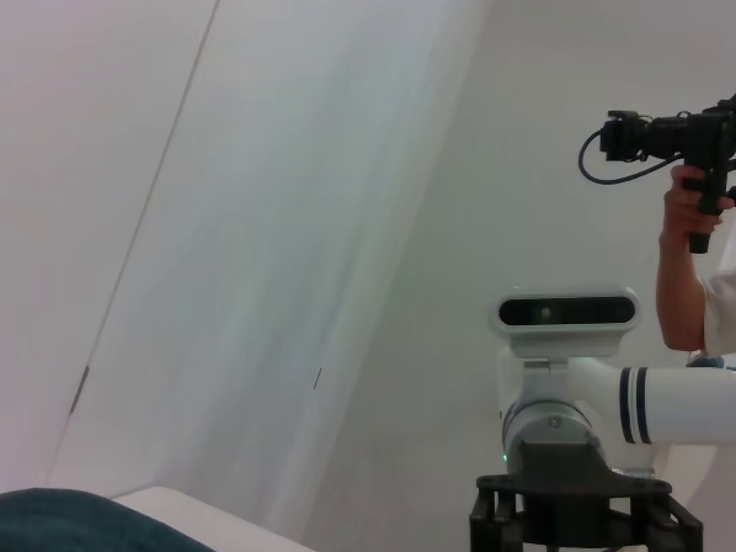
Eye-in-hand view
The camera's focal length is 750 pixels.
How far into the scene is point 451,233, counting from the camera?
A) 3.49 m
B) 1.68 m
B
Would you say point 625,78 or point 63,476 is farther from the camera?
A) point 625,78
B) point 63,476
A
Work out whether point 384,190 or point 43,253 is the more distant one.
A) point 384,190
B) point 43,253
A
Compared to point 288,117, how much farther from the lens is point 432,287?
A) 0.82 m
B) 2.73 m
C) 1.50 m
A
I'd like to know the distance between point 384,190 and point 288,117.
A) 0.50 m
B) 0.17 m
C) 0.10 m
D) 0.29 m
A
